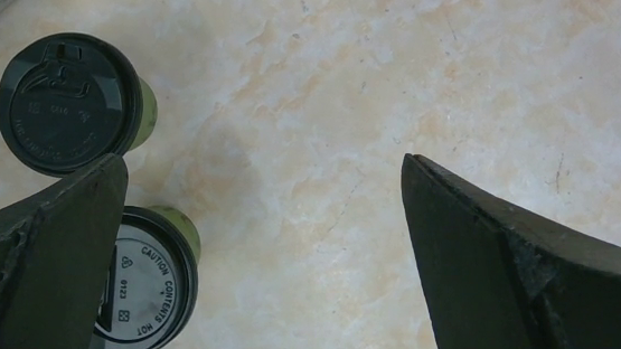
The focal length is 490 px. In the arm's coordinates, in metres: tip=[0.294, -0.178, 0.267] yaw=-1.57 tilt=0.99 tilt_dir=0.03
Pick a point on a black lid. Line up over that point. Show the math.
Black lid: pixel (71, 88)
Going straight down, the gripper lands at: (278, 164)
Error right in the picture ≈ -0.121 m
Error up in the picture ≈ 0.045 m
Picture right, in the arm's axes = (cos(yaw), sin(yaw)) = (cos(-1.57), sin(-1.57)) = (0.001, -1.000)
Picture up, in the arm's axes = (-sin(yaw), cos(yaw)) = (1.000, 0.001)
Move = error right × picture right + error up × picture up = -0.121 × (0.001, -1.000) + 0.045 × (1.000, 0.001) = (0.045, 0.121) m
New position = tip + move = (0.294, -0.178) + (0.045, 0.121) = (0.339, -0.057) m
Distance to move = √(0.045² + 0.121²) = 0.129 m
Lined up before moving (within 0.02 m)? 0.129 ≥ 0.02, so no
